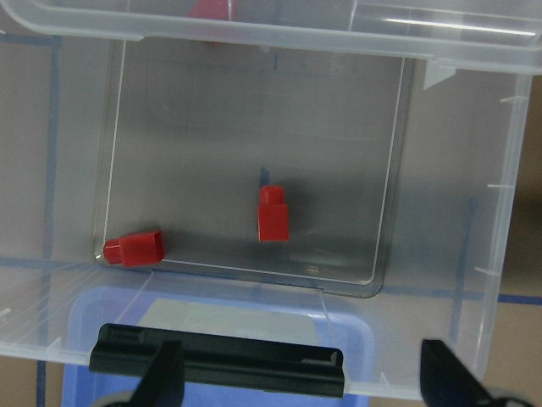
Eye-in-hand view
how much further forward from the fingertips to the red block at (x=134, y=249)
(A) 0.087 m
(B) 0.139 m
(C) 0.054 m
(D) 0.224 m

(D) 0.224 m

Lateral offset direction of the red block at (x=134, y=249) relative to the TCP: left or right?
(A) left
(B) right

(A) left

